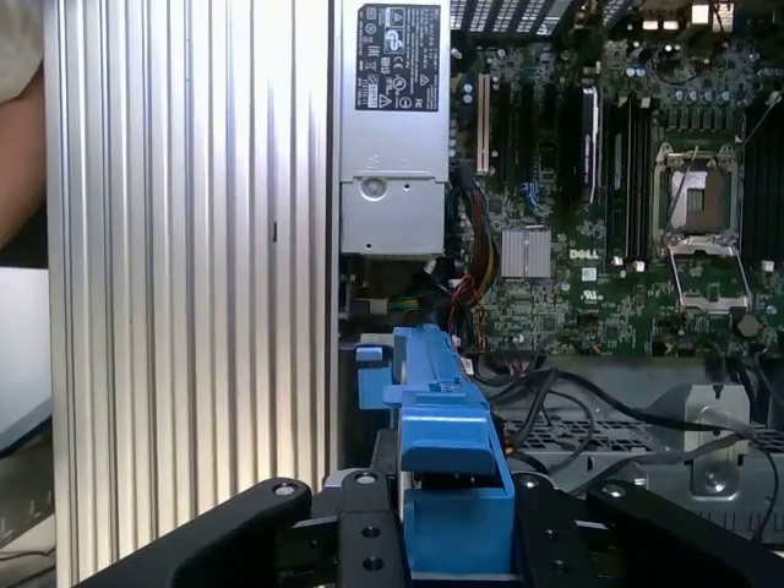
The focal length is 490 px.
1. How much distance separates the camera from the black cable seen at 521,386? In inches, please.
17.5
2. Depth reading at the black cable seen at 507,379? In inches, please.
17.2
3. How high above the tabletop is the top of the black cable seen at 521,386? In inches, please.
0.7
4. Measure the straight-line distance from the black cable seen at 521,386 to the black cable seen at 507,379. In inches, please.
0.8
